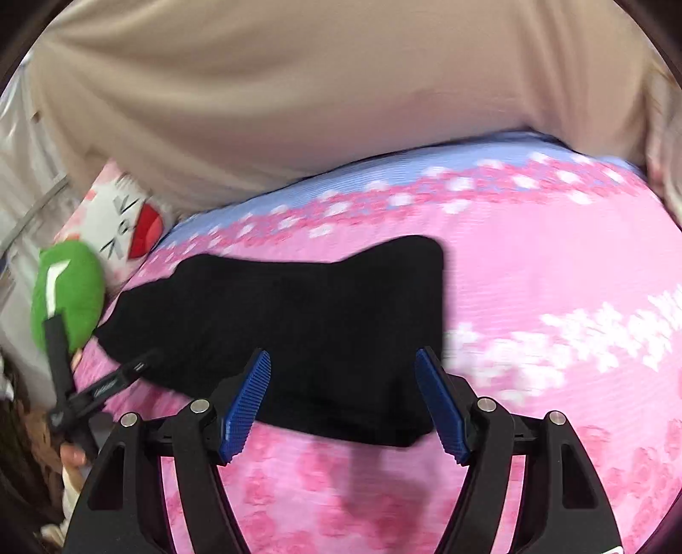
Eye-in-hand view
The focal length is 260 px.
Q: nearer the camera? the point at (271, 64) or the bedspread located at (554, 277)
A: bedspread located at (554, 277)
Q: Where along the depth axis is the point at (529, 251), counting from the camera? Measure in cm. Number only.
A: 21.6
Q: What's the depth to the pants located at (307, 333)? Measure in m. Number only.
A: 0.227
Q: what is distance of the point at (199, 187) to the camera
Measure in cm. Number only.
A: 55.1
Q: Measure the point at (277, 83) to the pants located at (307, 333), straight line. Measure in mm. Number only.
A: 352
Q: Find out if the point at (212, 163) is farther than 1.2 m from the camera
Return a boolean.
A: False
